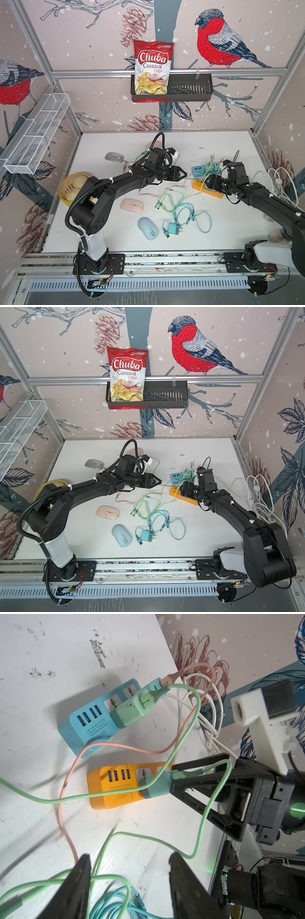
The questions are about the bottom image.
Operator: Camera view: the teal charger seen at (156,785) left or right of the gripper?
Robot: Hmm, right.
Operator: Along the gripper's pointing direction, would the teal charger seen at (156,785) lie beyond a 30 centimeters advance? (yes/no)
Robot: No
